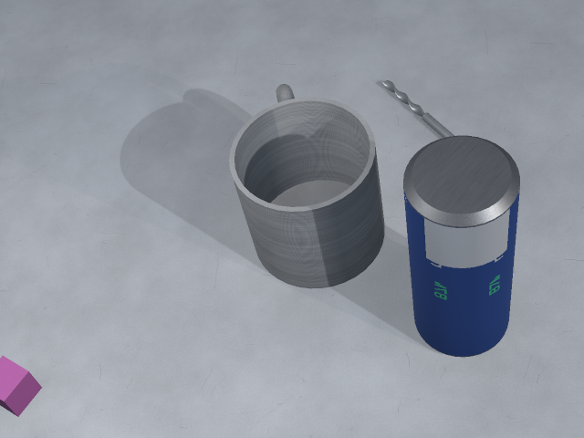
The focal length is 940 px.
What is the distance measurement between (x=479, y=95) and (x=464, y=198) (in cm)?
22.9

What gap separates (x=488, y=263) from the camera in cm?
44.4

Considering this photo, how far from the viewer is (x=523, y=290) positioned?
541 mm

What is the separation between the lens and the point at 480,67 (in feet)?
2.12

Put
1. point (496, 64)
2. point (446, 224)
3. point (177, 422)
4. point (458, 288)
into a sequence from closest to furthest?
point (446, 224) < point (458, 288) < point (177, 422) < point (496, 64)

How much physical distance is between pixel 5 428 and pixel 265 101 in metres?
0.28

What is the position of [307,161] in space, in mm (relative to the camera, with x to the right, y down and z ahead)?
(9, -36, 589)

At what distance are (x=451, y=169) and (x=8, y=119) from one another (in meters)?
0.38

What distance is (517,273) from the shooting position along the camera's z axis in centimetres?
54.8

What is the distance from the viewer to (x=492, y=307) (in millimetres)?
480

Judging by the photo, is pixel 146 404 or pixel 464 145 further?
pixel 146 404

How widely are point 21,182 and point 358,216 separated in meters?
0.26

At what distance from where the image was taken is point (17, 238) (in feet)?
2.03

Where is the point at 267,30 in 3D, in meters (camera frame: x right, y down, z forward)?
(-0.018, -0.140, 0.699)

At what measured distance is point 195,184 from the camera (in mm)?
623

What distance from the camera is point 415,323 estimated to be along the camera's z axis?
0.53m

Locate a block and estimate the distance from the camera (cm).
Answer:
(15, 386), 52.8 cm

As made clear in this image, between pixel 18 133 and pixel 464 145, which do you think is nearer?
pixel 464 145
